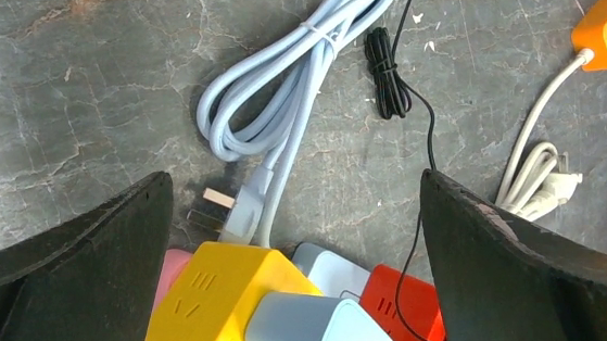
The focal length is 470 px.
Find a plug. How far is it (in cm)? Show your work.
Position in the image: (247, 206)
Opposite edges: (205, 193), (263, 209)
Apparent size = √((263 - 205)² + (209 - 193)²) = 60 px
Physical size ≈ 3.4 cm
Distance from the camera = focal length · physical size / apparent size = 470 · 3.4 / 60 = 26.6 cm
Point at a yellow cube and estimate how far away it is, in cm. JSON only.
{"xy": [202, 315], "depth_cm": 19.4}
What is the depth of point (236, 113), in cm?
28.0
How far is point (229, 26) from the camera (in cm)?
27.6
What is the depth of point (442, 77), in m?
0.372
